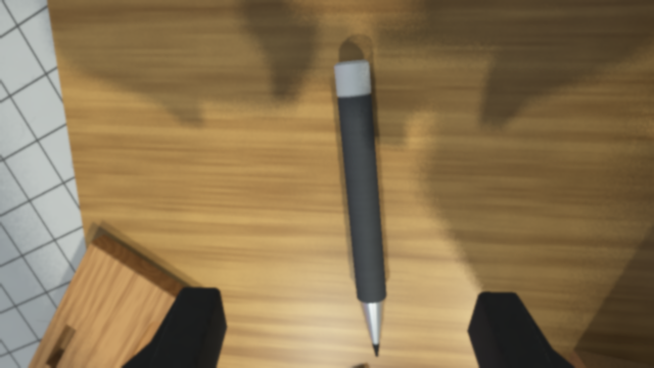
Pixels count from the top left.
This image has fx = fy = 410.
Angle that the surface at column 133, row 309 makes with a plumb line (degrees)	90
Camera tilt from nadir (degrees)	17
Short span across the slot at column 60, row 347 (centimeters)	0.6
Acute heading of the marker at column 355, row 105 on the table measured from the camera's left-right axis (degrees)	84
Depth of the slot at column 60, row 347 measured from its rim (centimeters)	0.8
